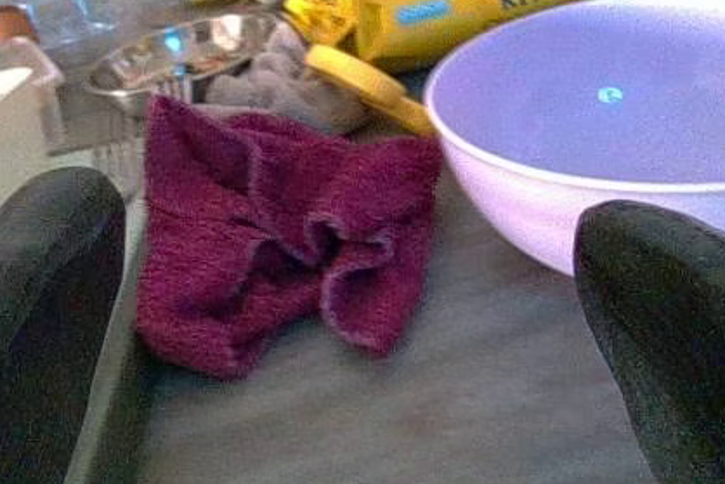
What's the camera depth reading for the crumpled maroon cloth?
0.241 metres
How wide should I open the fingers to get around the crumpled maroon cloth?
0.100 metres
